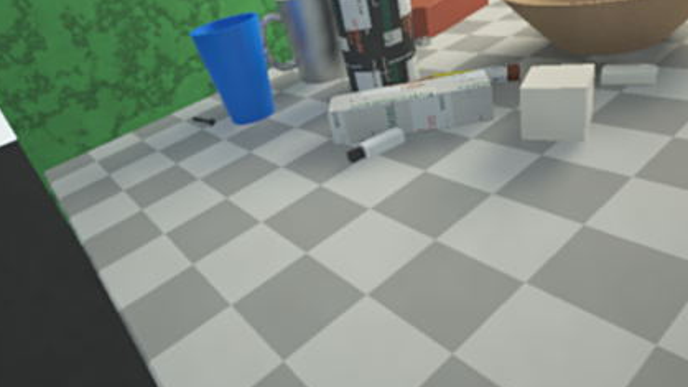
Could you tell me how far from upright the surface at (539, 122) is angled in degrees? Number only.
0

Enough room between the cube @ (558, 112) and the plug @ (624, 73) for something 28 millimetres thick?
Yes

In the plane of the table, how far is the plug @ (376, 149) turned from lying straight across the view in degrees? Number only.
30

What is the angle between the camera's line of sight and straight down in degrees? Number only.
58

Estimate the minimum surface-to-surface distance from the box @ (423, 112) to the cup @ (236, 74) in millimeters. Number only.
94

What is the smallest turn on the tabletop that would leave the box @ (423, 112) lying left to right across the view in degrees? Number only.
5

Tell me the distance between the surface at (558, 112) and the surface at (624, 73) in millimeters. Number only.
95

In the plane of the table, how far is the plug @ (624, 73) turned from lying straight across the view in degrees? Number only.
31

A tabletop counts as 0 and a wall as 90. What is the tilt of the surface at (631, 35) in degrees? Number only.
48

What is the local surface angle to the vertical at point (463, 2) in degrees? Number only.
0

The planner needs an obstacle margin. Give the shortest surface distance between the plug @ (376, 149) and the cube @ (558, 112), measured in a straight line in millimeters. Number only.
82

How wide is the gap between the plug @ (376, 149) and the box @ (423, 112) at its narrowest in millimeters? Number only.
7

